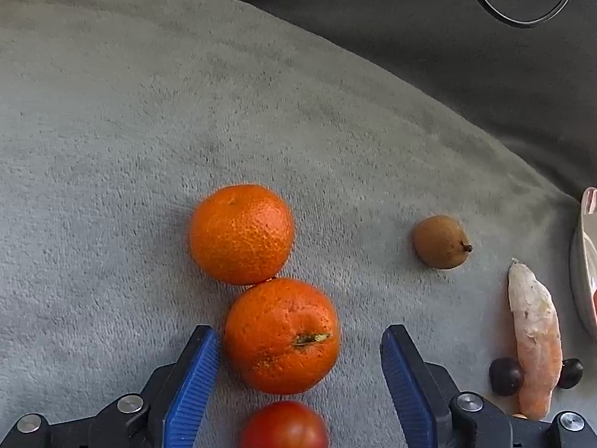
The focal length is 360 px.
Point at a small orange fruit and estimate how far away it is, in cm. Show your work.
Location: (242, 231)
Edge pixels: (189, 235), (294, 235)
Apparent size = 294 - 189 = 105 px
Actual size ≈ 3.6 cm
Distance from the camera = focal length × actual size / apparent size = 360 × 3.6 / 105 = 12.3 cm
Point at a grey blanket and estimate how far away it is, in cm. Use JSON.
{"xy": [15, 271], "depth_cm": 10.0}
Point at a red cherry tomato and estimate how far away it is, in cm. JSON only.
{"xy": [284, 441], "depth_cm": 10.7}
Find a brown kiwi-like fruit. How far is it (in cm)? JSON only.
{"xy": [442, 244], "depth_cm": 16.7}
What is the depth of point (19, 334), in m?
0.10
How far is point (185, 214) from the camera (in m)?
0.14
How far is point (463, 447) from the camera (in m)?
0.06
